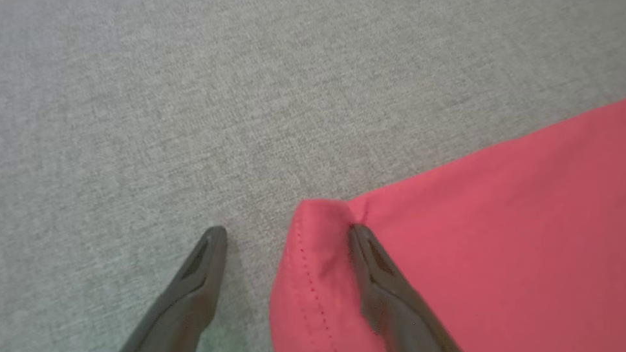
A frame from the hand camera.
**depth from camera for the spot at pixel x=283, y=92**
4.9 in

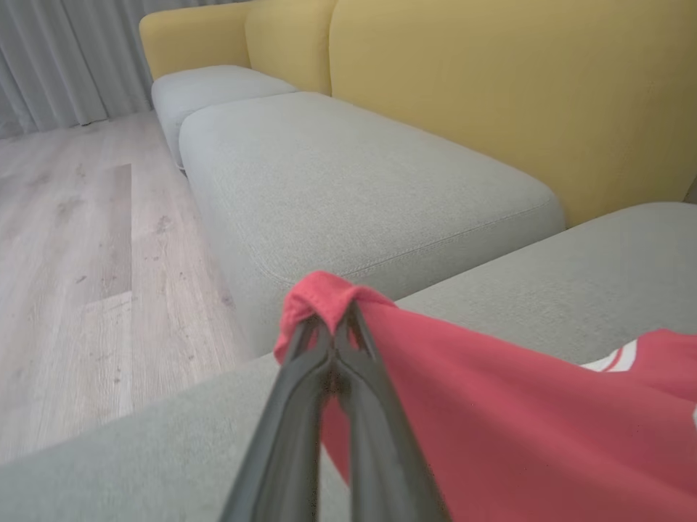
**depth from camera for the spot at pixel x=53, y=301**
37.2 in

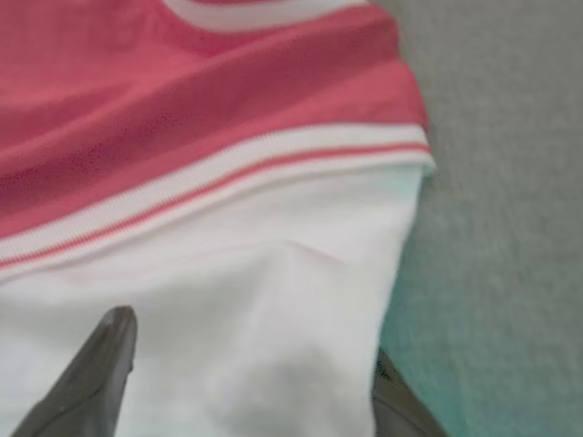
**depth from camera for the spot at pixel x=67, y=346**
4.7 in

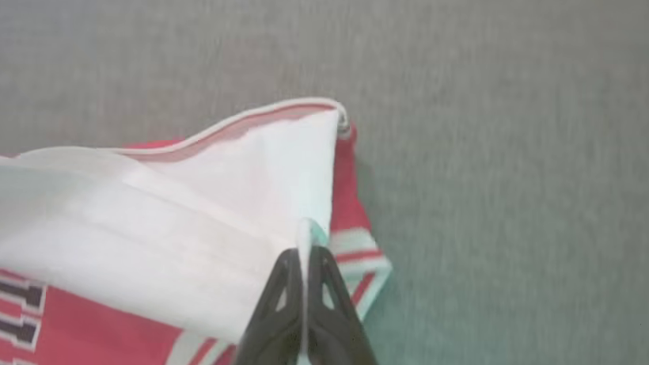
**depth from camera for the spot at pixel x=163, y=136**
7.0 in

